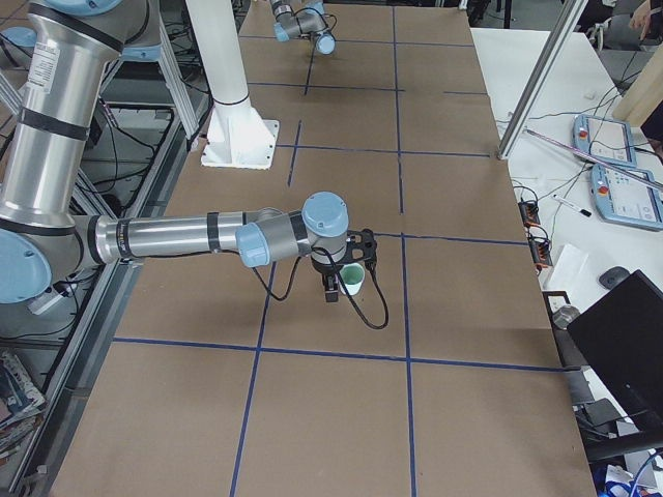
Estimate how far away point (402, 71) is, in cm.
178.6
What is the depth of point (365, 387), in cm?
96.6
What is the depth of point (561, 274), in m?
1.261
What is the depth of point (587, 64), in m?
2.013
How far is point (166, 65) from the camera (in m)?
1.202
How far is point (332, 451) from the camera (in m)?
0.887
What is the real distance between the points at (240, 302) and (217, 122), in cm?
69.1
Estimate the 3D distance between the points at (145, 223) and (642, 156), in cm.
191.2
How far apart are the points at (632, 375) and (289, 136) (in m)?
1.284
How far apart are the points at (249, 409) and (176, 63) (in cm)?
108.2
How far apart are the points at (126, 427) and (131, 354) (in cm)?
17.9
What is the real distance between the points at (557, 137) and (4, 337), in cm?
268.1
